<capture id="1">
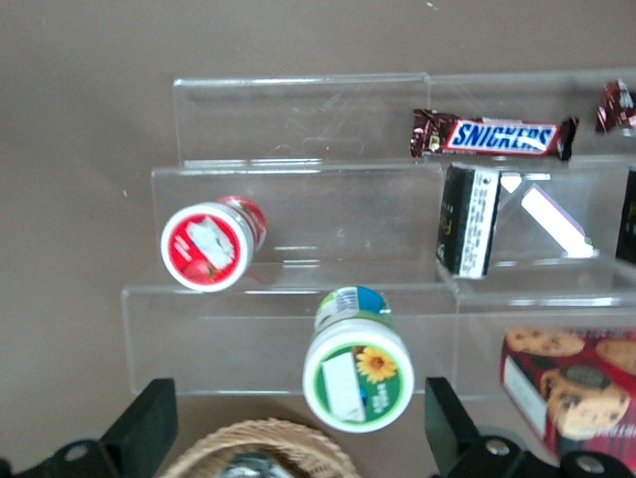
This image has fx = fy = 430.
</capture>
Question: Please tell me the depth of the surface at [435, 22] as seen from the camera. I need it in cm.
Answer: 38.9

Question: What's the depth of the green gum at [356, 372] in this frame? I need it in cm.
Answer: 20.9

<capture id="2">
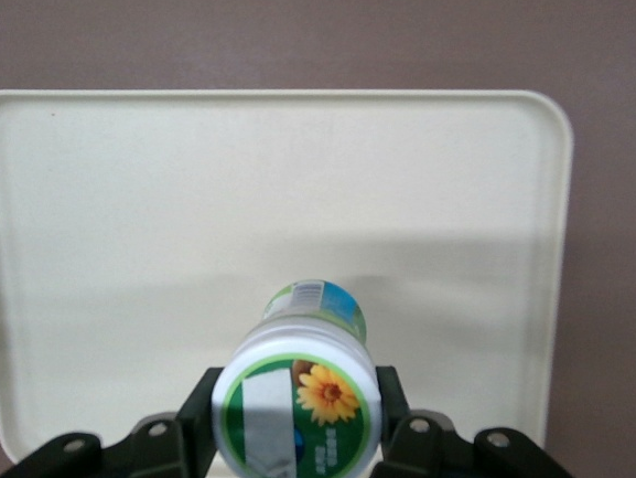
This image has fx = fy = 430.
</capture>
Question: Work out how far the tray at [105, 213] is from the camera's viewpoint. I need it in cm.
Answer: 28.6

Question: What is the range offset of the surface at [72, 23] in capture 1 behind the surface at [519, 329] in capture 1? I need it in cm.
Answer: 12.0

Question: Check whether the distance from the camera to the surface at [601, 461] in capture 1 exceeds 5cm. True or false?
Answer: True

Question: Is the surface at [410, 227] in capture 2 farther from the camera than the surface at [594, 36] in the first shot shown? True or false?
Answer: False

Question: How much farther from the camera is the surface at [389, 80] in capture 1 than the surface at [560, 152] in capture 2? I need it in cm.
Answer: 13.5

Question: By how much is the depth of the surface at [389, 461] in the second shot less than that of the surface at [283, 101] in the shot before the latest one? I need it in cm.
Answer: 32.0

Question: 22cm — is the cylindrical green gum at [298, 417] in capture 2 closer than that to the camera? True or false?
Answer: True

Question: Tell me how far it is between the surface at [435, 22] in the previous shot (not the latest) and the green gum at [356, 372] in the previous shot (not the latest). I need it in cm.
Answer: 33.5

